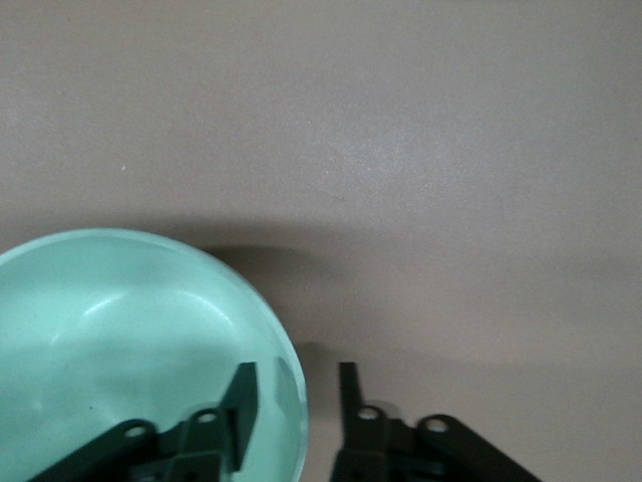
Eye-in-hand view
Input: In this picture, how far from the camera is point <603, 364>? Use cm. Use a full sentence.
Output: Seen from the camera, point <603, 364> lies at a depth of 19.1 cm.
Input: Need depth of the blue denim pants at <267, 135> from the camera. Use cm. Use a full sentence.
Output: The camera can't see the blue denim pants from here.
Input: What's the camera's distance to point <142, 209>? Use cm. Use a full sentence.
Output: The picture puts point <142, 209> at a depth of 17.5 cm.
